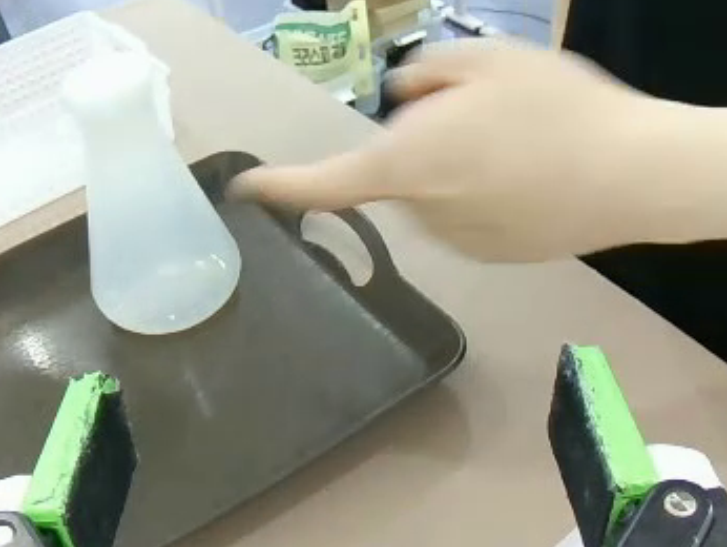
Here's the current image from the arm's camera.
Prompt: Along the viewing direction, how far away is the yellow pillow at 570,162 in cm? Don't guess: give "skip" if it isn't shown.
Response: skip

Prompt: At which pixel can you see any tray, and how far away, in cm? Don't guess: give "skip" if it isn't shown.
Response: 316,362, 46.3 cm

